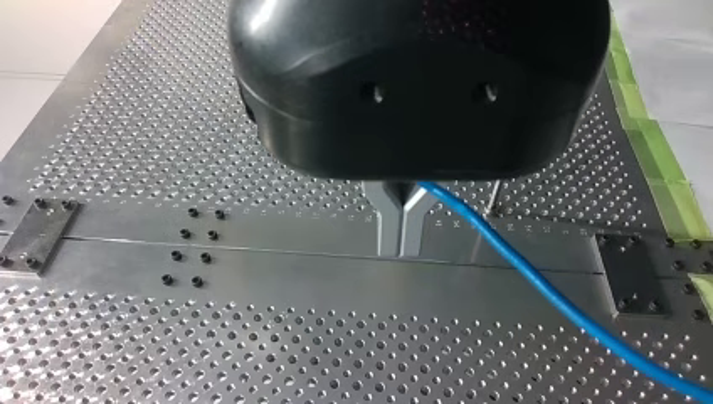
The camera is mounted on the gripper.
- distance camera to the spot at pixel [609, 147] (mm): 664
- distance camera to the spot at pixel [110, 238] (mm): 550
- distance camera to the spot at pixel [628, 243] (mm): 556
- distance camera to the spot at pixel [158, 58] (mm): 774
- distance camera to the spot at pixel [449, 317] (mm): 497
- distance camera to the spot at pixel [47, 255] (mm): 531
